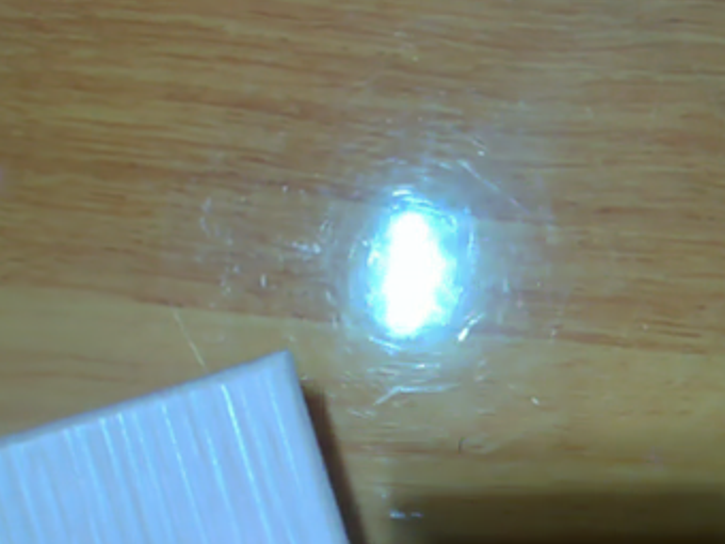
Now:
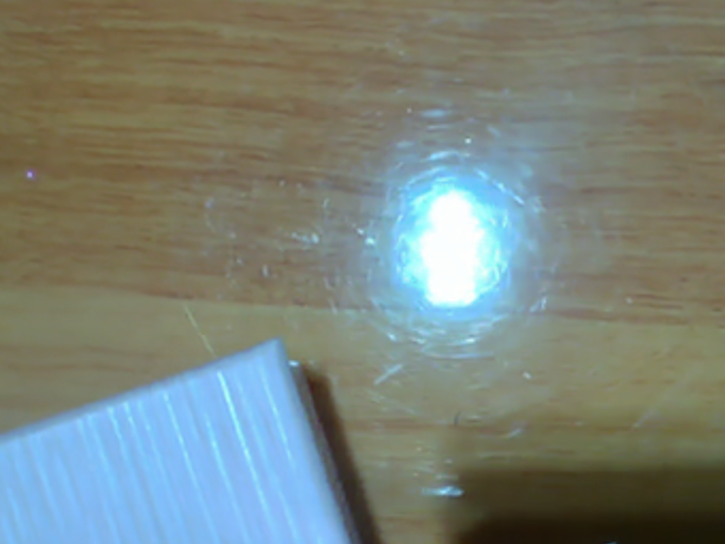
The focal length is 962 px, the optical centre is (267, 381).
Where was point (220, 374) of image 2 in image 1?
[224, 387]
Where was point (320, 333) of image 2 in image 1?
[318, 348]
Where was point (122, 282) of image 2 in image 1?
[109, 287]
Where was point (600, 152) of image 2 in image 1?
[618, 171]
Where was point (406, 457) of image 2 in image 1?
[405, 482]
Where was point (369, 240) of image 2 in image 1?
[374, 252]
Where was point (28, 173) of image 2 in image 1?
[12, 167]
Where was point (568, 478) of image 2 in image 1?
[574, 510]
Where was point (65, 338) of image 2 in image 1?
[45, 343]
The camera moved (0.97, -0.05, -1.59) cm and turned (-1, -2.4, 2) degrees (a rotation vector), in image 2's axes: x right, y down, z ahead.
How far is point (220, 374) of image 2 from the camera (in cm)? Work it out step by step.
In image 1: (224, 387)
Lens distortion: small
Without the rotation = (224, 387) rotated by (1, 2.4, -2) degrees = (264, 371)
Shift in x = 264 - 220 = 44 px
Pixels from centre = 264 - 267 = -3 px
Depth = (focal length × move right - pixels from centre × move ahead) / shift = (962 × 0.97 - (-3) × (-1.59)) / 44 = (933.14 - 4.77) / 44 = 928.37 / 44 = 21.1 cm
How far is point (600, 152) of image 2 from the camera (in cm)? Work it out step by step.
In image 1: (618, 171)
Lens distortion: small
Without the rotation = (618, 171) rotated by (1, 2.4, -2) degrees = (658, 137)
Shift in x = 658 - 600 = 58 px
Pixels from centre = 658 - 267 = 391 px
Depth = (focal length × move right - pixels from centre × move ahead) / shift = (962 × 0.97 - 391 × (-1.59)) / 58 = (933.14 - (-621.69)) / 58 = 1554.83 / 58 = 26.8 cm
